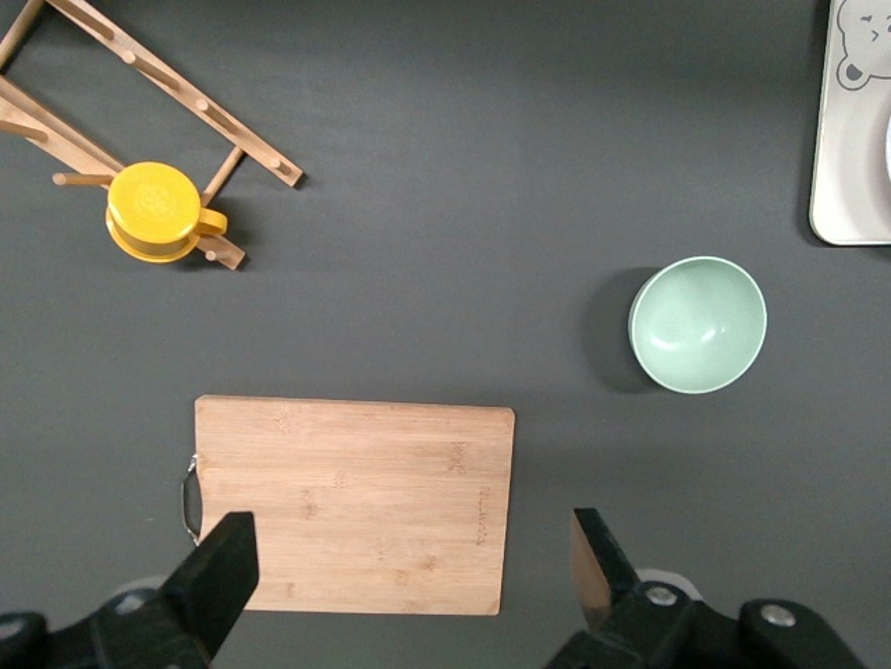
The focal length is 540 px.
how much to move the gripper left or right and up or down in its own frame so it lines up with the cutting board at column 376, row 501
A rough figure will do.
left: 3 inches, then down: 6 inches
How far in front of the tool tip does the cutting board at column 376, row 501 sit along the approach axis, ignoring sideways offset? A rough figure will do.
about 16 inches
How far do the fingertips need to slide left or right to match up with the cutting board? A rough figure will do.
left: 3 inches
